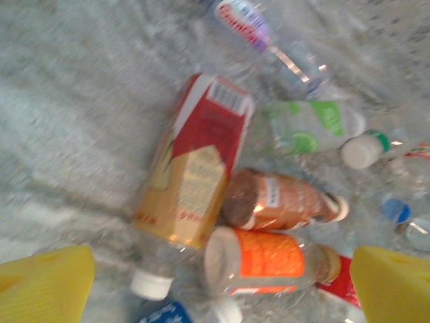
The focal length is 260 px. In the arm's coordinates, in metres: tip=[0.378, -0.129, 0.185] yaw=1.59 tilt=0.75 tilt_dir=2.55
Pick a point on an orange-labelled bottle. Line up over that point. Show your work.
Orange-labelled bottle: at (269, 262)
Where the gripper would land: (149, 230)
Gap right in the picture ~ 0.101 m
Gap up in the picture ~ -0.032 m
Picture right, in the arm's axes = (cos(yaw), sin(yaw)) = (cos(1.59), sin(1.59)) = (-0.019, 1.000)
Picture up, in the arm's axes = (-sin(yaw), cos(yaw)) = (-1.000, -0.019)
Move = gap right * picture right + gap up * picture up = 0.101 * (-0.019, 1.000) + (-0.032) * (-1.000, -0.019) = (0.030, 0.102) m
Target = tip + move = (0.378, -0.129) + (0.030, 0.102) = (0.408, -0.027) m
Distance to move = sqrt(0.030**2 + 0.102**2) = 0.106 m
Already lined up (within 0.02 m)? 0.106 >= 0.02, so no
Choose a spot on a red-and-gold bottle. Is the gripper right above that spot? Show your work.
Red-and-gold bottle: at (195, 168)
Where the gripper would land: (149, 230)
Gap right in the picture ~ 0.031 m
Gap up in the picture ~ 0.045 m
Picture right, in the arm's axes = (cos(yaw), sin(yaw)) = (cos(1.59), sin(1.59)) = (-0.019, 1.000)
Picture up, in the arm's axes = (-sin(yaw), cos(yaw)) = (-1.000, -0.019)
Move = gap right * picture right + gap up * picture up = 0.031 * (-0.019, 1.000) + 0.045 * (-1.000, -0.019) = (-0.046, 0.030) m
Target = tip + move = (0.378, -0.129) + (-0.046, 0.030) = (0.332, -0.099) m
Distance to move = sqrt((-0.046)**2 + 0.030**2) = 0.055 m
Lined up (within 0.02 m)? 0.055 >= 0.02, so no
